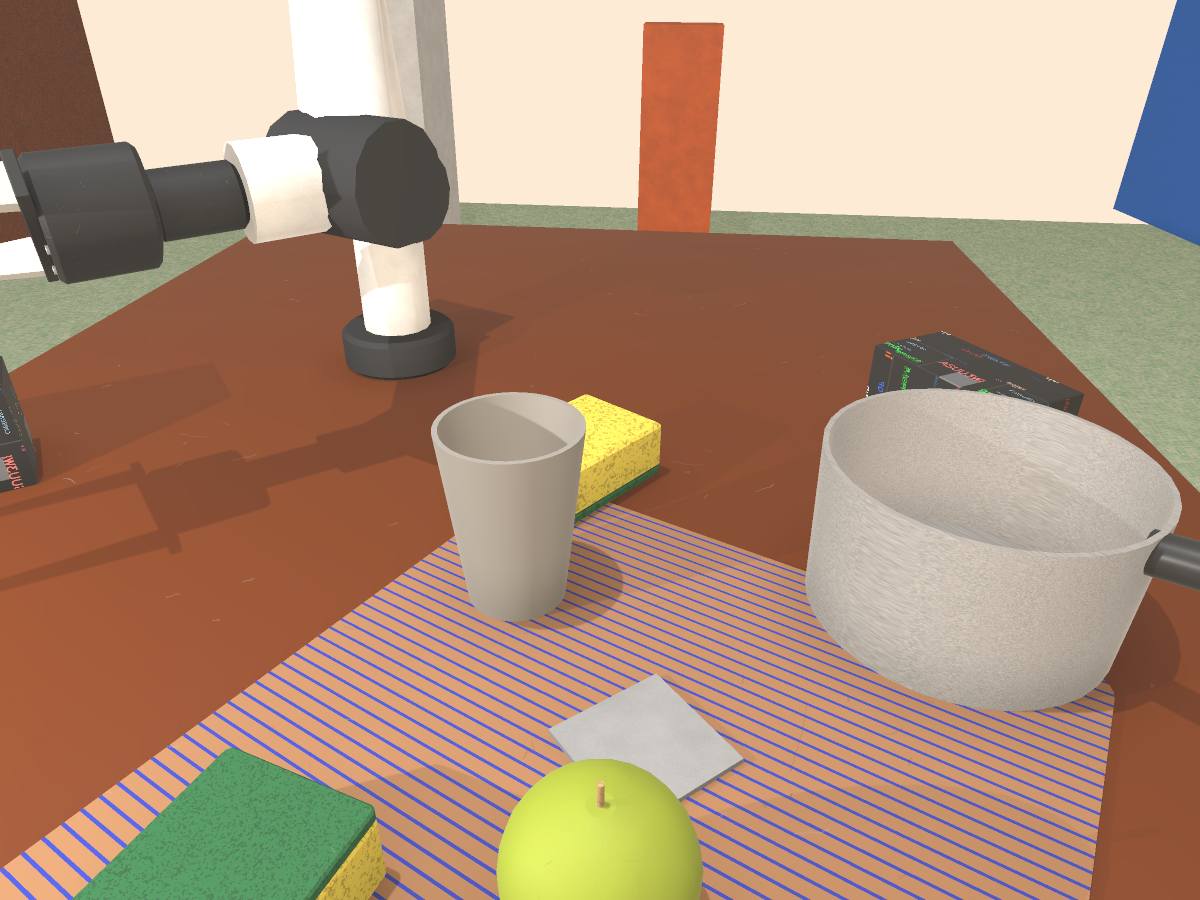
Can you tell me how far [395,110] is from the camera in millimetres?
659

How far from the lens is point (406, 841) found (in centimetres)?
34.4

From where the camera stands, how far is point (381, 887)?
12.85 inches

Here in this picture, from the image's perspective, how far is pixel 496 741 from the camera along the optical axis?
389mm

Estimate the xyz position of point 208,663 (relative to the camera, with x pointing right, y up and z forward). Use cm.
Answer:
(-20.4, -11.1, 43.5)

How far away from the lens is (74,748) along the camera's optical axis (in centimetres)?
38.7

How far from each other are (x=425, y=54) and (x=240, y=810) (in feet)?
10.002

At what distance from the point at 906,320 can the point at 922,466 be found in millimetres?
403

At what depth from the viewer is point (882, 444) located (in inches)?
20.30

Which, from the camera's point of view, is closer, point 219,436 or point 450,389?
point 219,436

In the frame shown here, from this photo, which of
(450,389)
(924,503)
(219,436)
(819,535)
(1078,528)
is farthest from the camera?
(450,389)

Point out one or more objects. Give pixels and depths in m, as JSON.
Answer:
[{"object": "tile", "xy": [650, 737], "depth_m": 0.389}]

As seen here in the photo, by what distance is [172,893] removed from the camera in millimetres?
282

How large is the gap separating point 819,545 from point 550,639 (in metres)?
0.154

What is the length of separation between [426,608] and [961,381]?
381 millimetres

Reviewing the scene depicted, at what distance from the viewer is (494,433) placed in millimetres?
472

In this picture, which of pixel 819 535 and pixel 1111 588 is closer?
pixel 1111 588

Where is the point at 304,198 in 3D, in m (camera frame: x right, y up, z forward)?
(-0.175, 0.149, 0.496)
